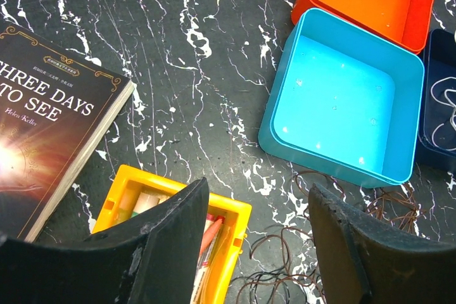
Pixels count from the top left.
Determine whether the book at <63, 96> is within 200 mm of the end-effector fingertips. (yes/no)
No
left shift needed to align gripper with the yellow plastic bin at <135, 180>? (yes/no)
Yes
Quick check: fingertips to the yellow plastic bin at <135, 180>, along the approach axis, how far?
Roughly 4.7 cm
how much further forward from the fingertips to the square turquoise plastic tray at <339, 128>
Roughly 18.8 cm
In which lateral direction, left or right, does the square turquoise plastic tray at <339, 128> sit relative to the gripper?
Right
